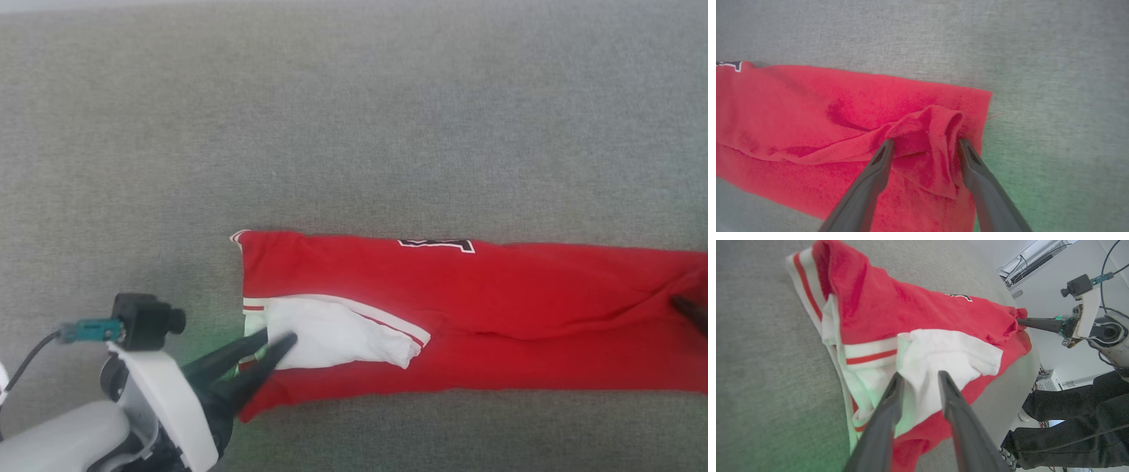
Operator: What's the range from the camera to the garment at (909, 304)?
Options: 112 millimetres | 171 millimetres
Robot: 171 millimetres
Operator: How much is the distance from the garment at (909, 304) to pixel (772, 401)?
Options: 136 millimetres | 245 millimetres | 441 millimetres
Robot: 136 millimetres
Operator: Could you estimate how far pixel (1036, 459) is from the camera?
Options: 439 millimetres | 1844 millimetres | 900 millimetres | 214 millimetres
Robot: 900 millimetres
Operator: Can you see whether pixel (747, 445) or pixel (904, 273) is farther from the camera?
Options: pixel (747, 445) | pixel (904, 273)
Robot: pixel (904, 273)
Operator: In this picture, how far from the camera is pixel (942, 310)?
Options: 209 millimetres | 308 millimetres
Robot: 209 millimetres
